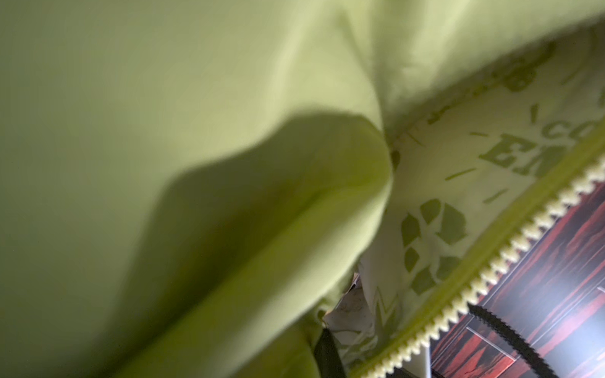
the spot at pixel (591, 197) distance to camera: 44 centimeters
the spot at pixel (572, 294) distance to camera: 48 centimeters
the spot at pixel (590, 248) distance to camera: 45 centimeters
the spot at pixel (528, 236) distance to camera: 6 centimeters
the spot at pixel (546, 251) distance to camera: 49 centimeters
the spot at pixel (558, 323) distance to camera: 50 centimeters
